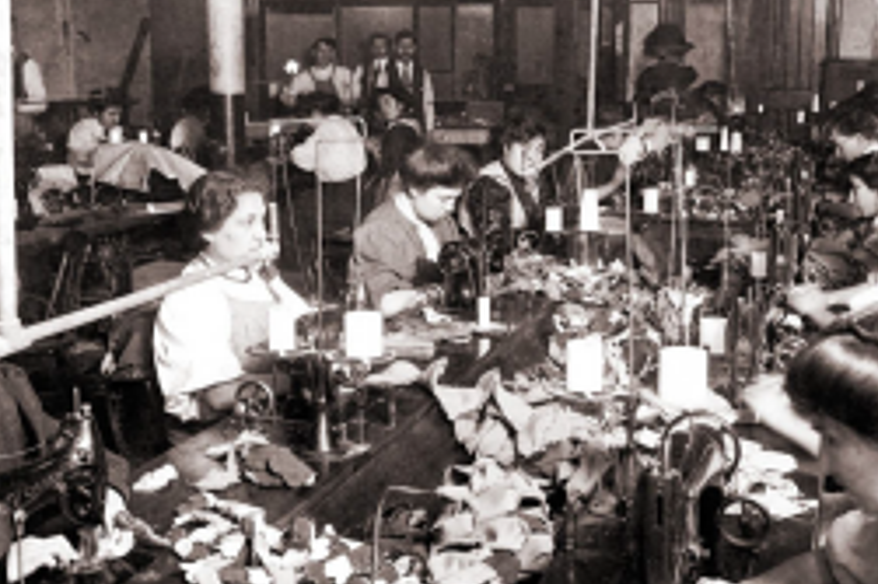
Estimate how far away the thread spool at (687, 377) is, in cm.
354.9
